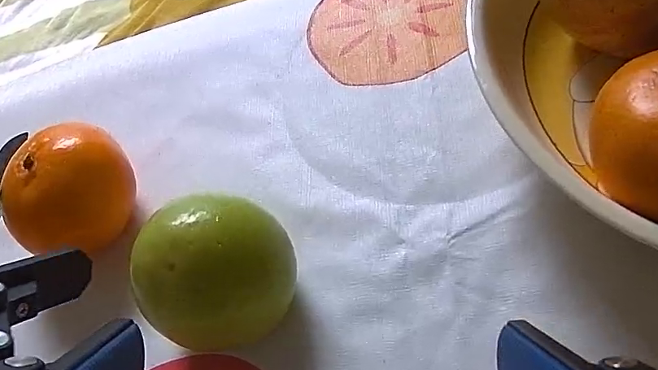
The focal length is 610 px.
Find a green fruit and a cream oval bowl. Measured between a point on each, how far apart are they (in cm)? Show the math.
Green fruit: pixel (215, 268), depth ≈ 18.0 cm
Cream oval bowl: pixel (503, 1), depth ≈ 22.4 cm
Difference in the image plane ≈ 14.3 cm
Depth difference = 22.4 - 18.0 = 4.4 cm
Total distance = √(difference in the image plane² + depth difference²) = √(14.3² + 4.4²) = 15.0 cm
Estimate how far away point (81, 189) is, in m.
0.226
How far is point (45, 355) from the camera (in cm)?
23.3
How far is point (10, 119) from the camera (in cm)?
33.4
